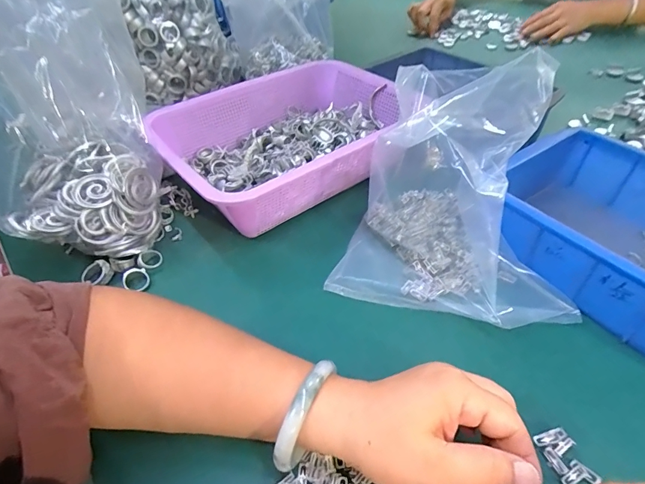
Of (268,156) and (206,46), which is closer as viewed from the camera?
(268,156)

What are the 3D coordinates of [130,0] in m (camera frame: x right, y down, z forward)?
(-0.231, -0.291, 0.463)

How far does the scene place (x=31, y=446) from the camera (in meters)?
0.210

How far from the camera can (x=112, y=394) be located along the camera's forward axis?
0.238 m

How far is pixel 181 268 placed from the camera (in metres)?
0.387

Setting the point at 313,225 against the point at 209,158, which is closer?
the point at 313,225

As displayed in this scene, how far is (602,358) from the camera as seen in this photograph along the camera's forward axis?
30.4 cm

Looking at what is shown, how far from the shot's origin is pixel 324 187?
1.404ft

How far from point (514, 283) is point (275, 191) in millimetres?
237

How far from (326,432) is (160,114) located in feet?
1.298

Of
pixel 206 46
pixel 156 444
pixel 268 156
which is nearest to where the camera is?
pixel 156 444

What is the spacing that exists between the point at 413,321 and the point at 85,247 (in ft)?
1.036

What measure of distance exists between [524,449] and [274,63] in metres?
0.570

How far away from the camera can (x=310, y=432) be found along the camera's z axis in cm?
21.3

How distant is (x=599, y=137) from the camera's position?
411 mm

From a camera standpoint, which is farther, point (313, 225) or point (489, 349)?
point (313, 225)

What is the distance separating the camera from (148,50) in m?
0.507

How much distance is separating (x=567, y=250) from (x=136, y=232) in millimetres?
394

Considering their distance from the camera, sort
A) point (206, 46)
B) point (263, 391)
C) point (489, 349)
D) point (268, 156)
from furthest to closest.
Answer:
point (206, 46)
point (268, 156)
point (489, 349)
point (263, 391)

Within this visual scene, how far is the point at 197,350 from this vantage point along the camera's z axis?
24.4cm

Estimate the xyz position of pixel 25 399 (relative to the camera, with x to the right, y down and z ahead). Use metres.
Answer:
(-0.153, 0.081, 0.198)

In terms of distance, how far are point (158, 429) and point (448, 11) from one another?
942 millimetres

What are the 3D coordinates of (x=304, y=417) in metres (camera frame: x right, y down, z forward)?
(-0.010, 0.098, 0.215)
